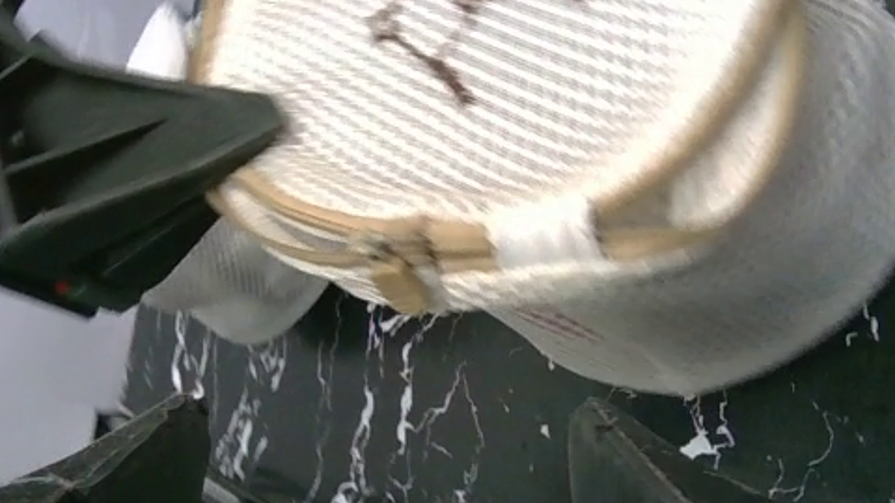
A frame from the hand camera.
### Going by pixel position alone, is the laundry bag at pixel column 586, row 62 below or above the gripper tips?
above

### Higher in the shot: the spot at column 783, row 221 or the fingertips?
the spot at column 783, row 221

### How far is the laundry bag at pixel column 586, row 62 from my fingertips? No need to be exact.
0.10 metres

